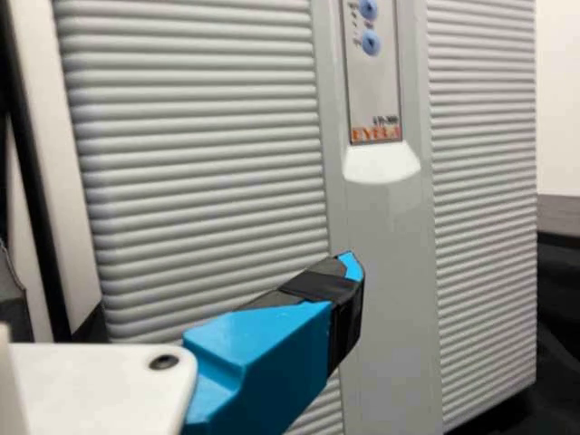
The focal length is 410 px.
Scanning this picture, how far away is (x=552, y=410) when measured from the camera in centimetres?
35.9

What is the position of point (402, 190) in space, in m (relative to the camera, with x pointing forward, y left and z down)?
(0.257, -0.073, -0.015)

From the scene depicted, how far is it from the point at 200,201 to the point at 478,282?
0.21 meters

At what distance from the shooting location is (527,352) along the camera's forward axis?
0.34 metres

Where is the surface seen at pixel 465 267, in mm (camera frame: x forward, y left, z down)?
(291, -127, 38)

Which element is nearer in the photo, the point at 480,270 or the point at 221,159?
the point at 221,159

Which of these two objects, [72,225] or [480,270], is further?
[72,225]

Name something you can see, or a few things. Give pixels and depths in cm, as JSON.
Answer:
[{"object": "door", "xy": [195, 164], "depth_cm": 20.2}]

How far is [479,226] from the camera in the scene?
29.4cm

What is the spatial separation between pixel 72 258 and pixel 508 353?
769 mm

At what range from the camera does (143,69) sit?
0.19 meters

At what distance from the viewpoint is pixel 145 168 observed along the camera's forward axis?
0.19 m

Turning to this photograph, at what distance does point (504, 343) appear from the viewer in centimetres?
31.9

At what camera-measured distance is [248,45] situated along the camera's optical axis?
8.17 inches

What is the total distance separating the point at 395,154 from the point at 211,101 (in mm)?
119

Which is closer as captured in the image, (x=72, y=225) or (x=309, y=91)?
(x=309, y=91)

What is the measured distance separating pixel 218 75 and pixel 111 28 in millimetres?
51

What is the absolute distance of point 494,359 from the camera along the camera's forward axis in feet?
1.03
